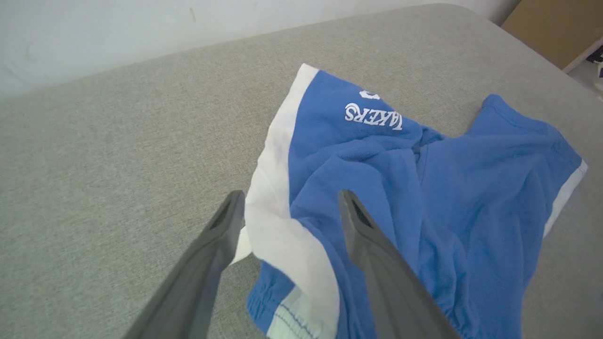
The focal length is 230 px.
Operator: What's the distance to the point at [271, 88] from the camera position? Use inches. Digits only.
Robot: 10.2
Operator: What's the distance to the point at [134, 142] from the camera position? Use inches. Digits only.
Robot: 8.2
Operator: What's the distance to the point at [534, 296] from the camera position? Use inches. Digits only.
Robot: 7.3
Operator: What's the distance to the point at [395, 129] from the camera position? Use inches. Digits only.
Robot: 8.1
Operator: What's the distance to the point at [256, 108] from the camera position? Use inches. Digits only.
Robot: 9.5
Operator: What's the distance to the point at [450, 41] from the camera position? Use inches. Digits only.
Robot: 14.3
